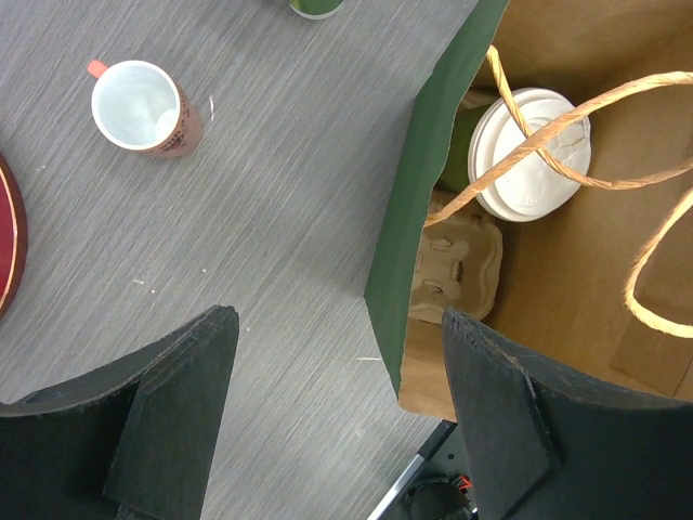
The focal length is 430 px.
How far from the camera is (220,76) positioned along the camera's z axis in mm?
412

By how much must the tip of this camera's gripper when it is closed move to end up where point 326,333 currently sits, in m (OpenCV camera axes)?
(-0.018, 0.053, 0.282)

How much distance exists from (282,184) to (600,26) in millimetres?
283

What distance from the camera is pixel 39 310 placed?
423 millimetres

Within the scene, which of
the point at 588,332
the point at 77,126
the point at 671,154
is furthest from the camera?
the point at 77,126

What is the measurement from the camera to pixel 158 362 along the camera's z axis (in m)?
0.092

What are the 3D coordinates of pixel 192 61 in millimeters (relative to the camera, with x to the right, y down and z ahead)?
(-151, -196, 410)

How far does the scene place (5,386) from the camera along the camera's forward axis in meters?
0.428

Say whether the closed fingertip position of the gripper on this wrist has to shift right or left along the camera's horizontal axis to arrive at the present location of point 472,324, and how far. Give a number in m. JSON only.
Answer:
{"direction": "right", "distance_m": 0.039}

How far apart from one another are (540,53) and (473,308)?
0.703 feet

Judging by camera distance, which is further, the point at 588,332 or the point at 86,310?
the point at 86,310

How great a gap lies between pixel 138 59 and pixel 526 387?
46.2cm

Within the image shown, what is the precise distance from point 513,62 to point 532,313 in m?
0.181

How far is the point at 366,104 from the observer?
0.417m

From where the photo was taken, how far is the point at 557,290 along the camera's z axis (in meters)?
0.281

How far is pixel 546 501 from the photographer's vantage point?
75 mm

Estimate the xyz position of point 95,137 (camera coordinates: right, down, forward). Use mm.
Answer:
(-247, -123, 413)

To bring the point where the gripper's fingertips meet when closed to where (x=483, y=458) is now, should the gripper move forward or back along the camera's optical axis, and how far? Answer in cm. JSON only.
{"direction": "back", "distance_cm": 4.5}

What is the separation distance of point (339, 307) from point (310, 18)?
28.3 centimetres

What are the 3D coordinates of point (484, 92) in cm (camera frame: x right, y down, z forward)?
(11.6, -14.3, 35.7)

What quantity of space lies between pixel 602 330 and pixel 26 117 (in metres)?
0.518

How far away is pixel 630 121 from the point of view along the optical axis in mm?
236

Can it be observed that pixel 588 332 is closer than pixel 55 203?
Yes

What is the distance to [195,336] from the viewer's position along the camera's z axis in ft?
0.361

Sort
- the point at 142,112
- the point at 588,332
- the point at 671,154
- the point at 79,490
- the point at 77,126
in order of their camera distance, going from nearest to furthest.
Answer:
the point at 79,490
the point at 671,154
the point at 588,332
the point at 142,112
the point at 77,126

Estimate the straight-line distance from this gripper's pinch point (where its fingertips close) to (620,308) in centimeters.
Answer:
15.7
